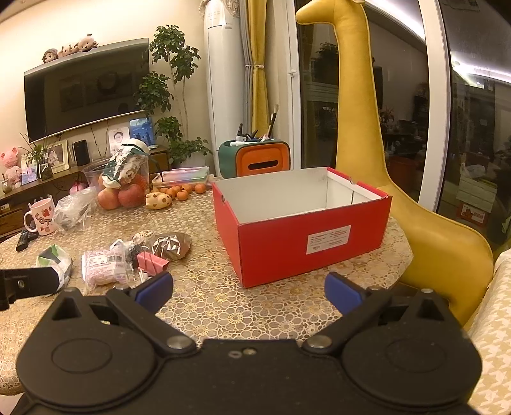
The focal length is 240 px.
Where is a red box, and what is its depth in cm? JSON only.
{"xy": [293, 222], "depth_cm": 32.2}
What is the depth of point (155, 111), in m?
1.792
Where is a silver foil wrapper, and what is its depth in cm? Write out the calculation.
Pixel: (171, 247)
Endpoints: (169, 233), (172, 260)
Size in pixels = √((172 - 169)² + (260 - 233)²) = 27 px
True size ≈ 5.0 cm
Distance = focal length · true size / size in pixels = 240 · 5.0 / 27 = 44.4 cm
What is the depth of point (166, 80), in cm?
166.8
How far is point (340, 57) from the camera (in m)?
0.590
